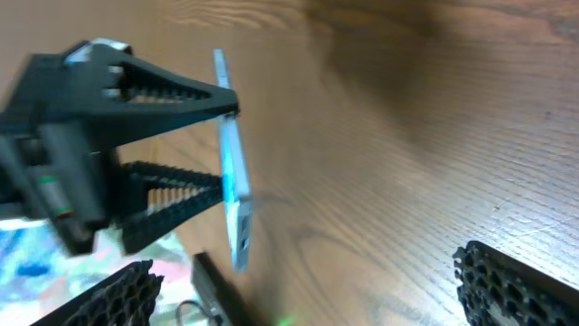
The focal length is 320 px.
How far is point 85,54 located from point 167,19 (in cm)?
61.2

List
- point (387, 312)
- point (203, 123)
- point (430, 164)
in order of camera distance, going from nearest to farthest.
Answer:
1. point (430, 164)
2. point (387, 312)
3. point (203, 123)

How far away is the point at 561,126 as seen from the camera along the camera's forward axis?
0.161 metres

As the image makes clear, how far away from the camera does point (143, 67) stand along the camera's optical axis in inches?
6.65

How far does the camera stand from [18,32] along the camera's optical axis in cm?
59.9

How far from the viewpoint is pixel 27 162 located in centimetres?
13.6

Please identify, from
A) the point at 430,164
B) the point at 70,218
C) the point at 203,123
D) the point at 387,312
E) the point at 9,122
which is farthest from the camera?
the point at 203,123

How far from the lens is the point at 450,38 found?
0.205 m

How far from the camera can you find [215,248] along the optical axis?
1.761ft

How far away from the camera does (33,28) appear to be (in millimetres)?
607

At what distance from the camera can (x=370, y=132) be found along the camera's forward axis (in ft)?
0.864

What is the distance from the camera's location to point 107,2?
2.148 ft

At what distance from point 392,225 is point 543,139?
11.7 cm

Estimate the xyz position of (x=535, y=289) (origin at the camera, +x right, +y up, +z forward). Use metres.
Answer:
(0.051, -0.026, 0.065)

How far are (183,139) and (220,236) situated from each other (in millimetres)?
235

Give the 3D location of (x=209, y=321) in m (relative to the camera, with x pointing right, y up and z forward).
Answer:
(-0.120, -0.241, 0.487)

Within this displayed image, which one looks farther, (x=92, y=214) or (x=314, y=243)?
(x=314, y=243)

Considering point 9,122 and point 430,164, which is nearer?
point 9,122

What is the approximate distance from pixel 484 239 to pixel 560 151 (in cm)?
6.5

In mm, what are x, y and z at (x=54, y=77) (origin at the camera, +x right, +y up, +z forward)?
(-108, 39, 148)

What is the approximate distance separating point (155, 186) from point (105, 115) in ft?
0.328

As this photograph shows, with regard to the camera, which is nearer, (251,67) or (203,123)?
(251,67)

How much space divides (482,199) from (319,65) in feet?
0.612
